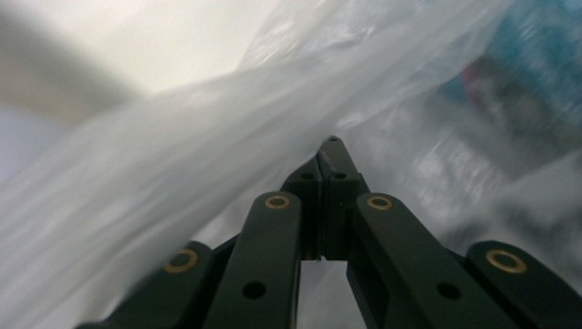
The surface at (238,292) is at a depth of 5cm.
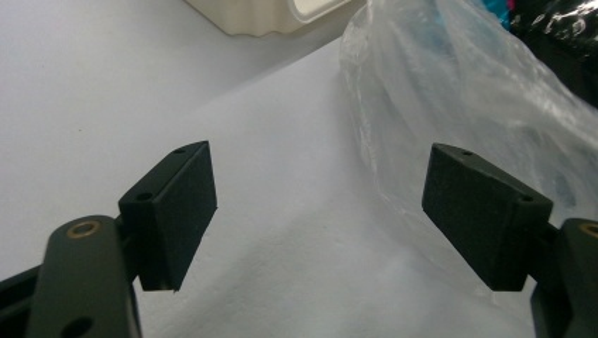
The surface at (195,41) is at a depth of 23cm.
